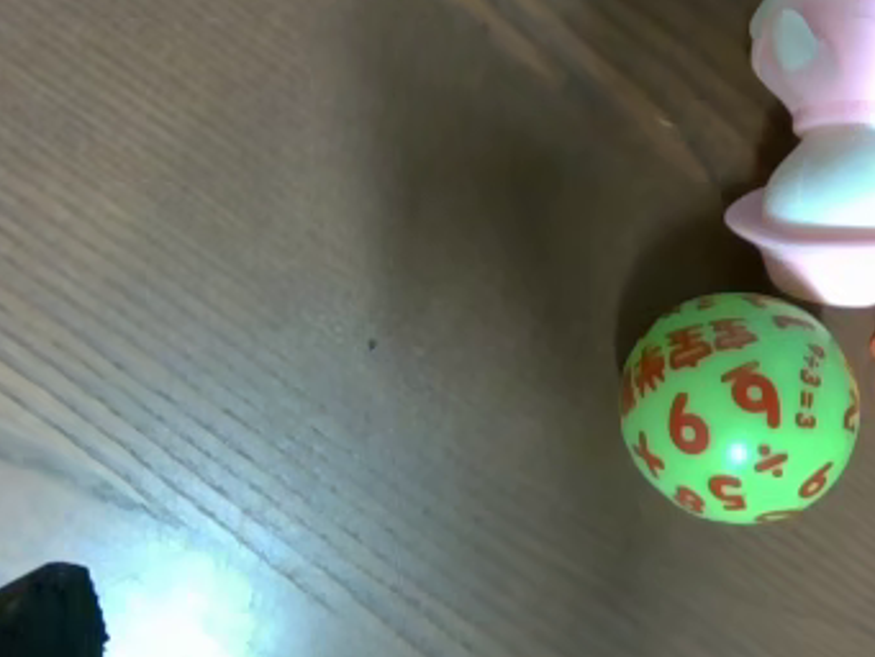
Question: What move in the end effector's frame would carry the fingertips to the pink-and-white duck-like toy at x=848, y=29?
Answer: 10.4 cm right, then 4.2 cm up, then 17.6 cm forward

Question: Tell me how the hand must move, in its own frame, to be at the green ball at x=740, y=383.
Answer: 6.6 cm right, then 3.6 cm down, then 11.2 cm forward

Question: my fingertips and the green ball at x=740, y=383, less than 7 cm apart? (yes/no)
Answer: no

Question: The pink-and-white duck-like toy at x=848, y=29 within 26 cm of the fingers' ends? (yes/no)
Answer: yes

